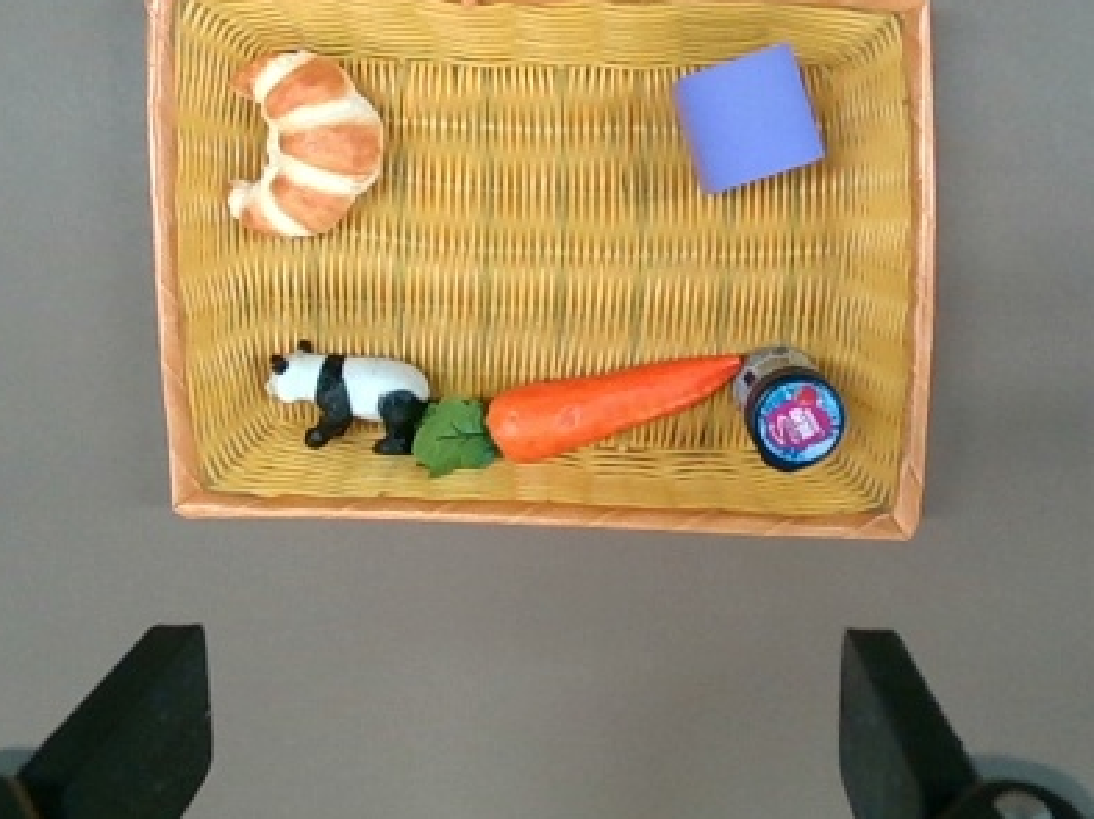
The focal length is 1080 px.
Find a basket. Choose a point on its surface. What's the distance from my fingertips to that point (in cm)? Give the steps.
Where the fingertips would meet: pixel (524, 693), depth ≈ 16.4 cm
Basket: pixel (537, 234), depth ≈ 61.1 cm
Ahead = object depth − fingertip depth = 61.1 − 16.4 = 44.7 cm
Right of the fingertips ≈ -2.1 cm
Down from the fingertips ≈ -9.2 cm
Distance = √(ahead² + right² + down²) = √(44.7² + (-2.1)² + (-9.2)²) = 45.7 cm
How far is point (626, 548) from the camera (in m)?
0.633
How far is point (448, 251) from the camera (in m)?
0.612
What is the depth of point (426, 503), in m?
0.567
